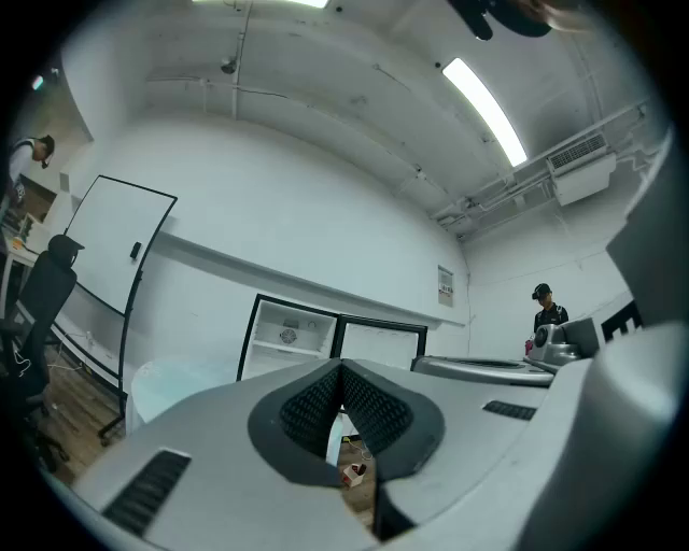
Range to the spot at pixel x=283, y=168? 141.8 centimetres
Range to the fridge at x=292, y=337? 87.2 centimetres
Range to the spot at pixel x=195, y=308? 95.8 centimetres
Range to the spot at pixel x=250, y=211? 118.4 centimetres
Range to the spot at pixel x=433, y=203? 220.6 centimetres
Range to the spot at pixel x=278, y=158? 141.9 centimetres
